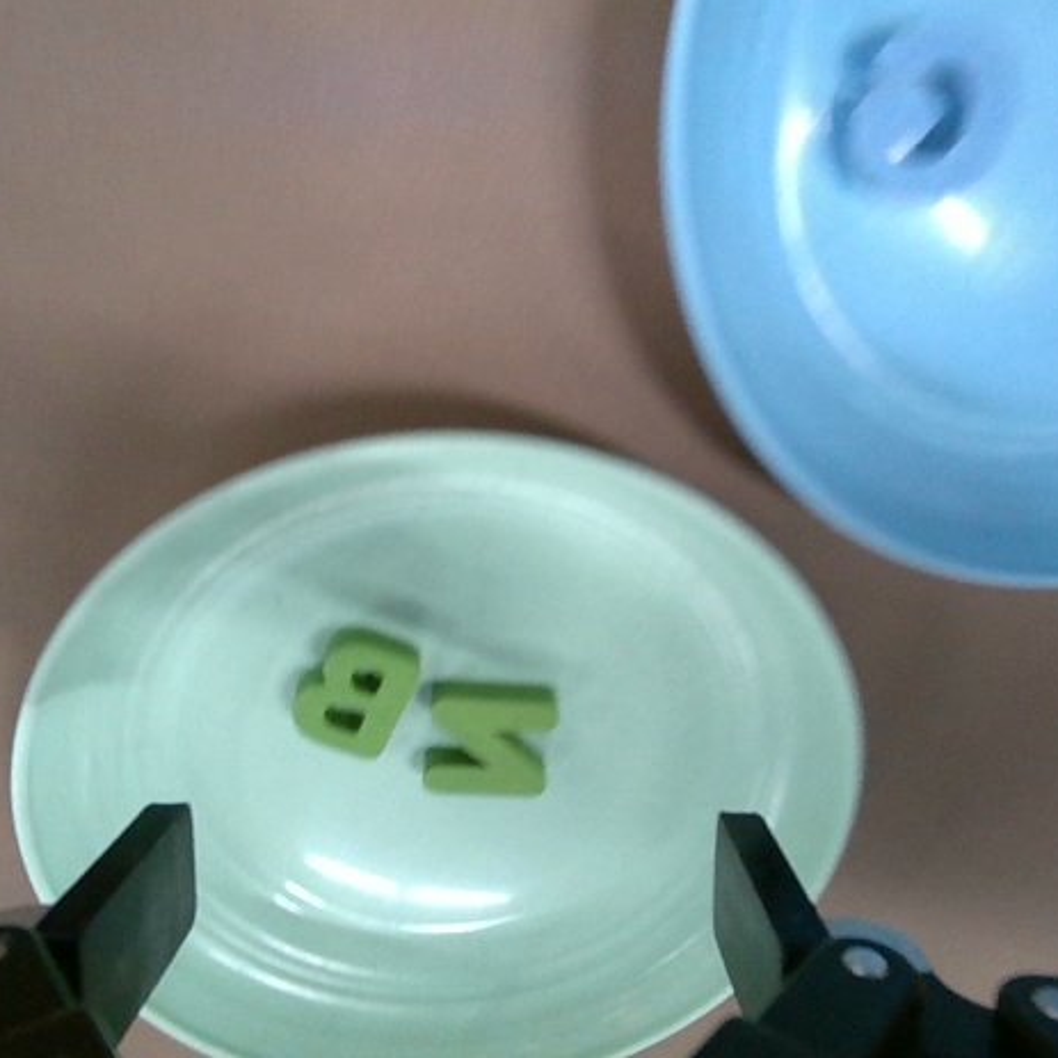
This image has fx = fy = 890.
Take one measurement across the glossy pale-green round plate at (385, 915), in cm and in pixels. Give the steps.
Physical size: about 18.5 cm
Edges: (17, 746), (860, 746)
Size in pixels = 860 - 17 = 843 px
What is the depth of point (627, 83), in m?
0.16
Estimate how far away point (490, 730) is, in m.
0.21
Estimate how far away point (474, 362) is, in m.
0.18
